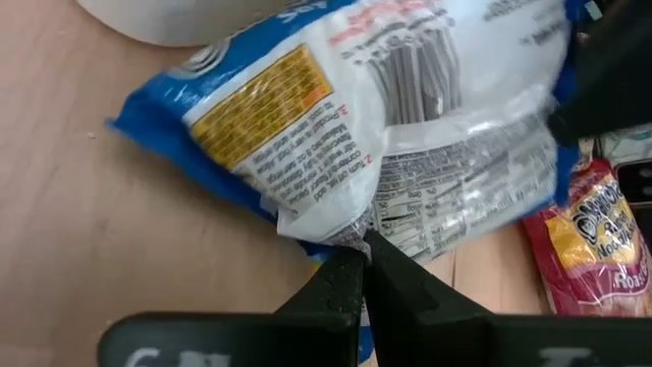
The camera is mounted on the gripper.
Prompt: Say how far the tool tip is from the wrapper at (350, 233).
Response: Approximately 1.8 cm.

